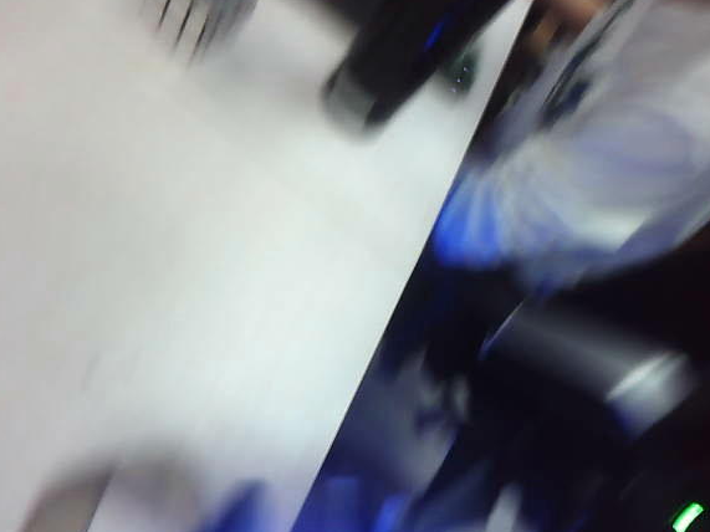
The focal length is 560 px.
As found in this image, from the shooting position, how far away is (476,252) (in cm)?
68.5

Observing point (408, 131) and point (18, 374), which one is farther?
point (408, 131)

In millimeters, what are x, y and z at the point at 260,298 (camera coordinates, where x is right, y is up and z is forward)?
(-66, -23, 396)

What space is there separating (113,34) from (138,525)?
1.112ft

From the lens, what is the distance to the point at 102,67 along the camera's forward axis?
404 mm

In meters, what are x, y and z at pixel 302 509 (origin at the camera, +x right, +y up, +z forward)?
(-0.032, -0.151, 0.353)

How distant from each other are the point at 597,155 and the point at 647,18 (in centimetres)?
21.5

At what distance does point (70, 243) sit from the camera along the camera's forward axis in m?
0.337

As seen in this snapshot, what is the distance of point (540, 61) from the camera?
973mm

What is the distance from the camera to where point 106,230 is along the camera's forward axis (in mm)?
353

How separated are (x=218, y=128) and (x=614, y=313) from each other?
0.651 meters

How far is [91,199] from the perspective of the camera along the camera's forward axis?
35.6cm

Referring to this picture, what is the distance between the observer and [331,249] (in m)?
0.453

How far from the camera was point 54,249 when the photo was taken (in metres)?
0.330

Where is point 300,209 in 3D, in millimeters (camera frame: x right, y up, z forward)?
(-44, 45, 452)

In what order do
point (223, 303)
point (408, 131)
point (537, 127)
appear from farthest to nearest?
point (537, 127) → point (408, 131) → point (223, 303)

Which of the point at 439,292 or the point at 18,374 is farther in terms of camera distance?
the point at 439,292

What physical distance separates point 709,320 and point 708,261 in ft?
0.265

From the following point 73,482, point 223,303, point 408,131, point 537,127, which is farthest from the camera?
point 537,127

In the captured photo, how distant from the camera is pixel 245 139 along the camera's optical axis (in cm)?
45.0

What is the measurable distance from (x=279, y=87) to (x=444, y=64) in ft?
0.477

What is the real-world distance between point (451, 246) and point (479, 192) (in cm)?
8.0

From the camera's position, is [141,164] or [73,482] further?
[141,164]
